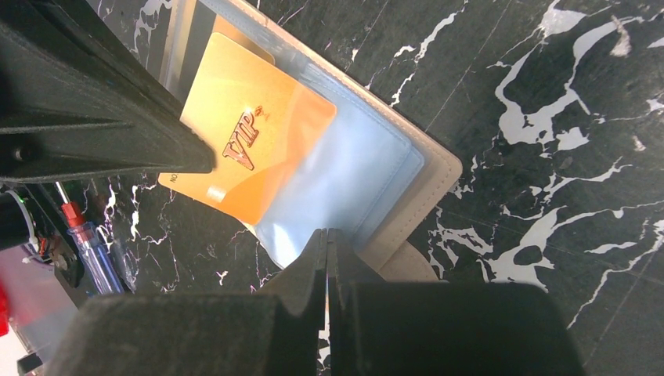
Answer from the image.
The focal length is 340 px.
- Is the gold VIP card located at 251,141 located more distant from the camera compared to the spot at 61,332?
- no
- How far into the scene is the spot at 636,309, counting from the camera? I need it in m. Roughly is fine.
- 0.10 metres
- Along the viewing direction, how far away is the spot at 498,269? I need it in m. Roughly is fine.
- 0.12 metres
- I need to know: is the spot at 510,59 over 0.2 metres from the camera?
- no
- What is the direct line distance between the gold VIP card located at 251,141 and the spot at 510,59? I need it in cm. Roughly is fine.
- 10 centimetres
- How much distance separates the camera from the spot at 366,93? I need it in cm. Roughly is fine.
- 13 centimetres
